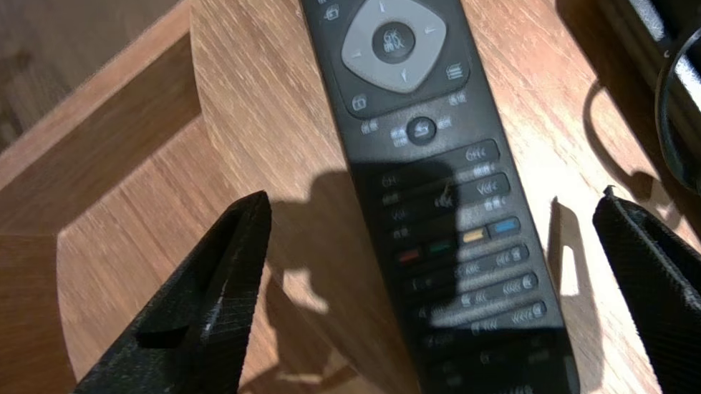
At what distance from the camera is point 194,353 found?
0.07 m

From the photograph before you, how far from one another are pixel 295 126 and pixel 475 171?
63 mm

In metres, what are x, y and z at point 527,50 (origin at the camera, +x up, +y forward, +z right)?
(0.048, 0.149, 0.058)

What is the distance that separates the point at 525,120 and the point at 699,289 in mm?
81

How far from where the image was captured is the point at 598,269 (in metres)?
0.14

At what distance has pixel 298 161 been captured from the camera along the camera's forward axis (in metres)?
0.16

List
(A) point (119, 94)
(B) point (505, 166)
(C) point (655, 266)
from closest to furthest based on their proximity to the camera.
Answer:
(C) point (655, 266)
(B) point (505, 166)
(A) point (119, 94)

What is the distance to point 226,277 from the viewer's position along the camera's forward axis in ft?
0.28

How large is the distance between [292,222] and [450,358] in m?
0.07

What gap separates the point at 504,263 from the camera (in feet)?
0.41

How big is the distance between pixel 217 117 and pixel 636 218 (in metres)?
0.13

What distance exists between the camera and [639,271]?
0.09m

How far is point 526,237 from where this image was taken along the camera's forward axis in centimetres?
12.6

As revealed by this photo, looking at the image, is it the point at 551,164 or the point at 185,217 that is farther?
the point at 185,217

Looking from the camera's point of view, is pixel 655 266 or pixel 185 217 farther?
pixel 185 217

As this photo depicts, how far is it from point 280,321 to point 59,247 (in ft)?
0.45

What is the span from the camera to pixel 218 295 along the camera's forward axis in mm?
83

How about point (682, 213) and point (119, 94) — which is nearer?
point (682, 213)

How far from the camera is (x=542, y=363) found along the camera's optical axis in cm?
12.0

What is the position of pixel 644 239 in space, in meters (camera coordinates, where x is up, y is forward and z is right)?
(-0.009, 0.090, 0.061)

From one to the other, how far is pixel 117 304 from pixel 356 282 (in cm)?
18.4

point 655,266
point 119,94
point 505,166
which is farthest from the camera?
point 119,94

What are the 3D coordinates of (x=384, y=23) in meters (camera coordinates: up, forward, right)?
(0.053, 0.143, 0.011)
